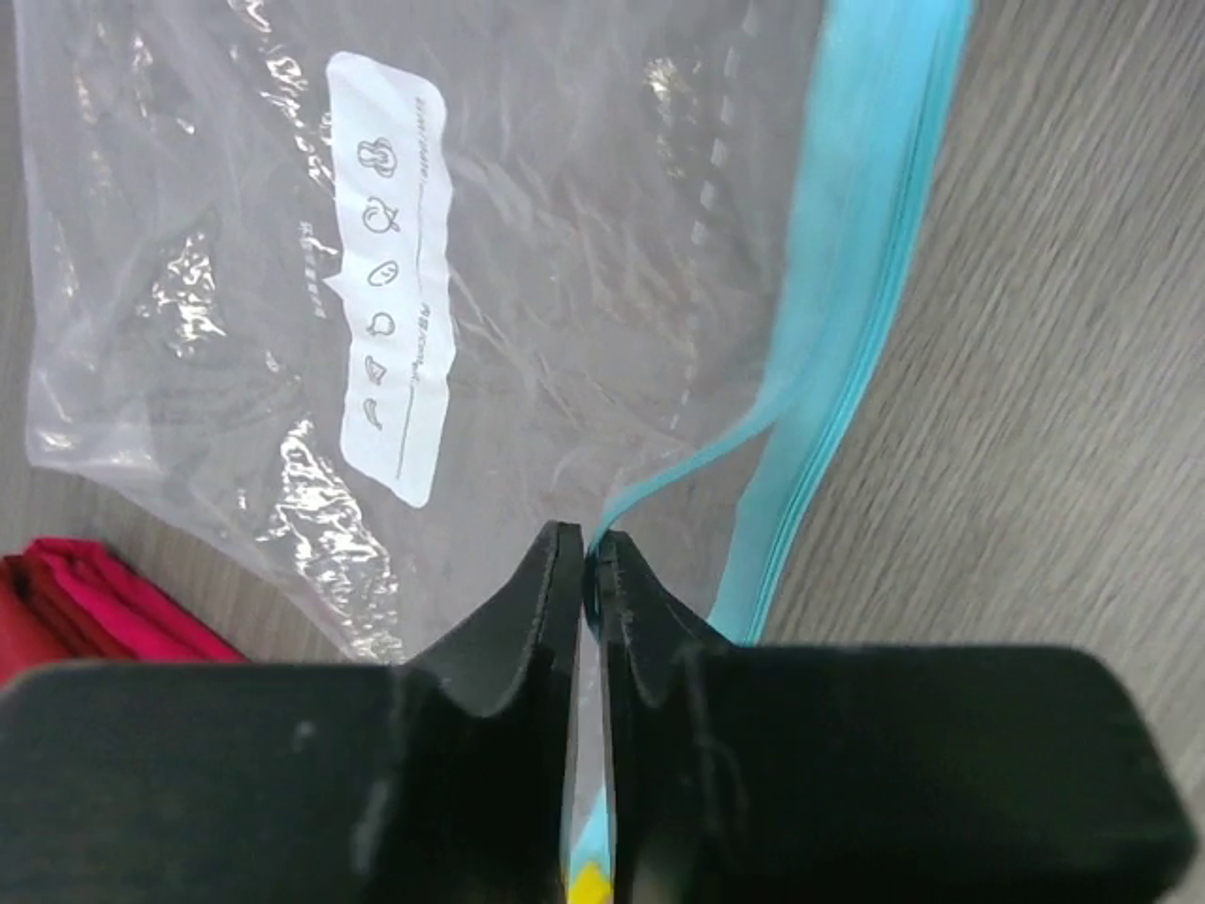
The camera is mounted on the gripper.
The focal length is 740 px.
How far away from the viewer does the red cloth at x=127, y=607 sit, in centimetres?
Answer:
30.0
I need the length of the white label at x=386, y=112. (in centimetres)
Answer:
14.3
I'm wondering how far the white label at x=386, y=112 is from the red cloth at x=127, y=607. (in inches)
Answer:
8.8
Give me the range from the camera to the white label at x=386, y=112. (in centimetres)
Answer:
24.3
